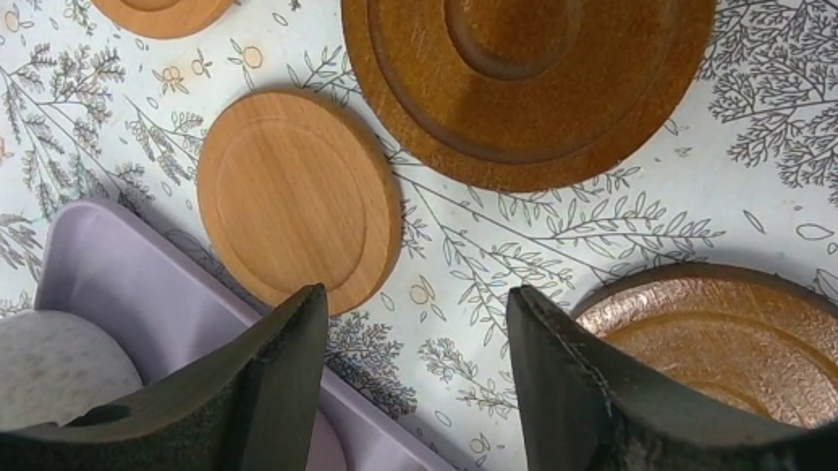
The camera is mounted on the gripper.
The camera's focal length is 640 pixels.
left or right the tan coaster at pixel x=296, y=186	left
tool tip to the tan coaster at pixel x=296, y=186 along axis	79 millimeters
